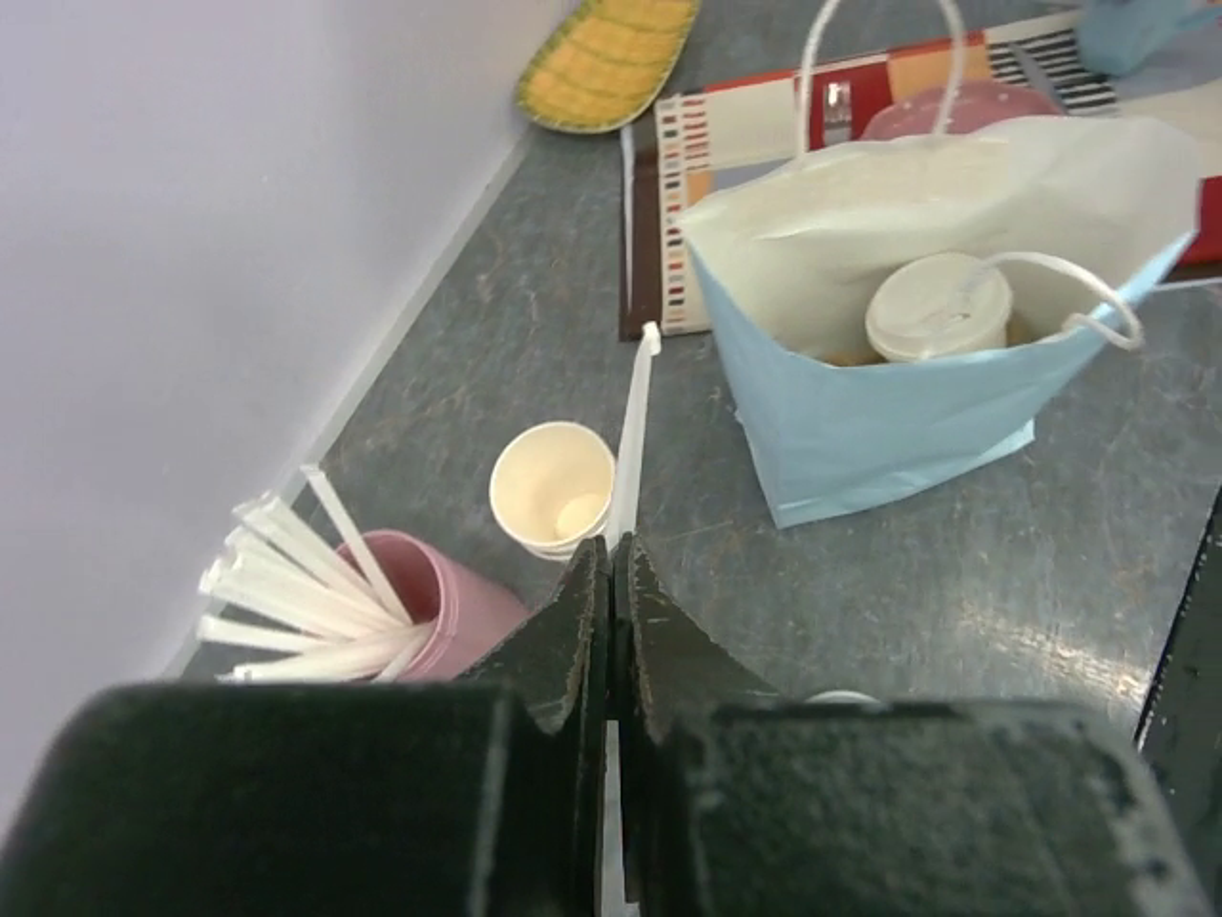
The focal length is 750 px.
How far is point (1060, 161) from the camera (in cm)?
40.1
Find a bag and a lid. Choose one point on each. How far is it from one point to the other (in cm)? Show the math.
Bag: at (1089, 199), depth ≈ 40.8 cm
Lid: at (944, 306), depth ≈ 48.2 cm
Offset in the image plane ≈ 6.6 cm
Depth offset = 48.2 - 40.8 = 7.4 cm
Straight-line distance = √(offset in the image plane² + depth offset²) = √(6.6² + 7.4²) = 9.9 cm
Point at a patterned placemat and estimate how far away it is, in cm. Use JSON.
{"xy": [722, 134], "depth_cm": 76.6}
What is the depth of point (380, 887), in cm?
2.9
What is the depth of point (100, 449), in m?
0.584
